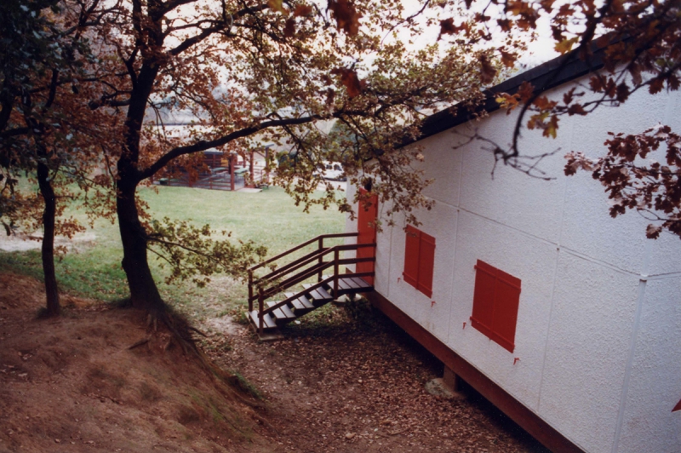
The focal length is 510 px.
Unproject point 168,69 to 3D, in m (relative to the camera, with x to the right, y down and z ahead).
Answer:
(-2.96, -2.70, 8.79)

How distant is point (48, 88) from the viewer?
6980mm

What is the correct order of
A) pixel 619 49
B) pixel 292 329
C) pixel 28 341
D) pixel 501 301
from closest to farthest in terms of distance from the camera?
pixel 619 49, pixel 28 341, pixel 501 301, pixel 292 329

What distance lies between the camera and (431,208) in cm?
1012

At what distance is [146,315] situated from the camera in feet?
29.9

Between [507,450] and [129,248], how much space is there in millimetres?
7463

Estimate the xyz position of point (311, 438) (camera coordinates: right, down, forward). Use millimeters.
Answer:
(-476, 3548, 8539)

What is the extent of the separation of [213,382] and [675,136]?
758 cm

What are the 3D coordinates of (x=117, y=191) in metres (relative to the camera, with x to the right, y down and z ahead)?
(-3.73, -0.59, 8.55)

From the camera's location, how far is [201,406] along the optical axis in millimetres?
7539

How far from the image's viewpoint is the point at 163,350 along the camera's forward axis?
28.2 feet

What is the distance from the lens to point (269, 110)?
9.46 metres

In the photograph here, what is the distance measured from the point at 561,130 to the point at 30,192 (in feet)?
79.8

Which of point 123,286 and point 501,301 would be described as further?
point 123,286

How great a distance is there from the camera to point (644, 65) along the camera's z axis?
3.48 m

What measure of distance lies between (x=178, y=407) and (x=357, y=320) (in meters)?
7.09

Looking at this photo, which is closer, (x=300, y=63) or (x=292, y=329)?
(x=300, y=63)

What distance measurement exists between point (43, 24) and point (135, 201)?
5.30 metres

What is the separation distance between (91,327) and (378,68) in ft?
21.1

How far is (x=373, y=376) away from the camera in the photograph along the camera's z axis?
11047 mm

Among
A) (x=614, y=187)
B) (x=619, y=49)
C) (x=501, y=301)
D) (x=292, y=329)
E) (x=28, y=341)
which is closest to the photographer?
(x=619, y=49)

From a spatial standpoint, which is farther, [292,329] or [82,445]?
[292,329]

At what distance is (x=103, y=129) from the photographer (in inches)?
299
